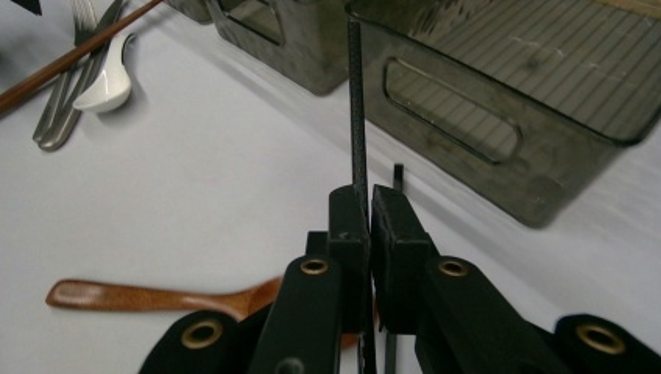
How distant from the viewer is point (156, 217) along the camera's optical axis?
0.220 m

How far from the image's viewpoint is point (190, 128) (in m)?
0.262

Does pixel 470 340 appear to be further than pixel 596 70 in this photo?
No

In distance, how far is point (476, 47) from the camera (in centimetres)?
27.8

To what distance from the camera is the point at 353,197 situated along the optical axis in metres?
0.092

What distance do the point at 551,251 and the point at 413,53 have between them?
5.08 inches

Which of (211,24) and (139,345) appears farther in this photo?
(211,24)

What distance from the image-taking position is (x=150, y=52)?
32.7 cm

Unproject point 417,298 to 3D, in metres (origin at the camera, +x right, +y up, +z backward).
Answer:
(0.019, -0.025, -0.074)

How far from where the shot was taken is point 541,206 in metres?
0.174

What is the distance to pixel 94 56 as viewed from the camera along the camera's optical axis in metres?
0.321

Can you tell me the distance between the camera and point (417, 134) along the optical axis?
0.693 feet

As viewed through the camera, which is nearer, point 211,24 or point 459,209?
point 459,209

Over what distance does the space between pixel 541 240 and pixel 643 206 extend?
0.209 ft

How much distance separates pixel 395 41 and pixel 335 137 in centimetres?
8.4

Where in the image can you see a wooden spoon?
(142,298)

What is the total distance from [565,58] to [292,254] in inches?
10.06

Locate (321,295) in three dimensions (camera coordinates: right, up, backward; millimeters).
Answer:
(-1, -19, -61)

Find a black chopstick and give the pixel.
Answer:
(356, 117)
